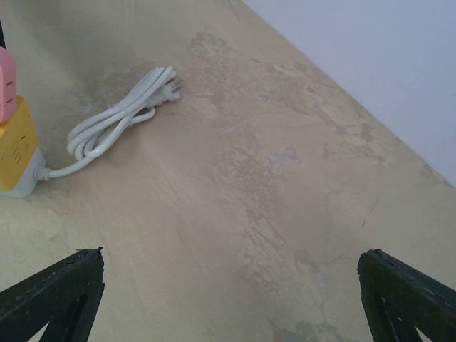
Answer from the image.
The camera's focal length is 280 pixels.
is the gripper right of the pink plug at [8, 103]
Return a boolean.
True

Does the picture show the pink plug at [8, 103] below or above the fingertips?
Above

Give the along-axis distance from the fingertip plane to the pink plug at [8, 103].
12.1 cm

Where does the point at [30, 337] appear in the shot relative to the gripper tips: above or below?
Below

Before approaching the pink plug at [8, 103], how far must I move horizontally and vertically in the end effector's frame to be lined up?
15.6 cm left / 2.8 cm up

